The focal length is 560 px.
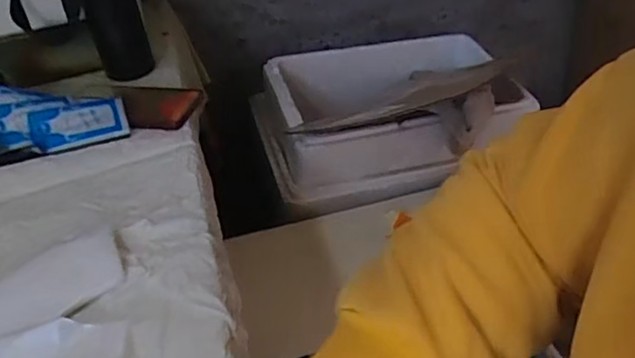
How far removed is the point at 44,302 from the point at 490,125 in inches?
26.14

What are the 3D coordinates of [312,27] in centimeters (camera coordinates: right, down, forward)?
(-0.8, -28.1, 102.5)

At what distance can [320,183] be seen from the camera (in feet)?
2.868

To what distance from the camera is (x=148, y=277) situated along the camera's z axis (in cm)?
48.2

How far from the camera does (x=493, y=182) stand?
0.336m

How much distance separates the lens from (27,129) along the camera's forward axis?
62.3 cm

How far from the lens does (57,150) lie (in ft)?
2.002

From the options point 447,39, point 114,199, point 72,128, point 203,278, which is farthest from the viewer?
point 447,39

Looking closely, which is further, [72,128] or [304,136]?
[304,136]

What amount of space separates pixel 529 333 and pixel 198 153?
15.82 inches

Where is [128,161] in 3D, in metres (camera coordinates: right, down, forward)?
(-0.191, -0.019, 0.600)

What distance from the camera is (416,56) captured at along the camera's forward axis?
1.046 metres

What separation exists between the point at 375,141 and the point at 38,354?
21.07 inches

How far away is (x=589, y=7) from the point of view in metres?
1.106

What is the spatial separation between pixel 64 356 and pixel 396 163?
56.6 cm

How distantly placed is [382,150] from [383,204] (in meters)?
0.083

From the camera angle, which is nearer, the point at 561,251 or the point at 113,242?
the point at 561,251

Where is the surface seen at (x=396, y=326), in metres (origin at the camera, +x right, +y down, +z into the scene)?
(0.042, 0.077, 0.298)

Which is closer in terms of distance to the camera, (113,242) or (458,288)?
(458,288)

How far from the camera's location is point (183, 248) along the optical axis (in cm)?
50.0

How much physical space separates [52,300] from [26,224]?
11.3 cm

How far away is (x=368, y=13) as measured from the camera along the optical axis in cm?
103.5

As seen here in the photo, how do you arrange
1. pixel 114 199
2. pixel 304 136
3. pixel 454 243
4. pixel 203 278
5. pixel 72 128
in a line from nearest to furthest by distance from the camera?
pixel 454 243 < pixel 203 278 < pixel 114 199 < pixel 72 128 < pixel 304 136
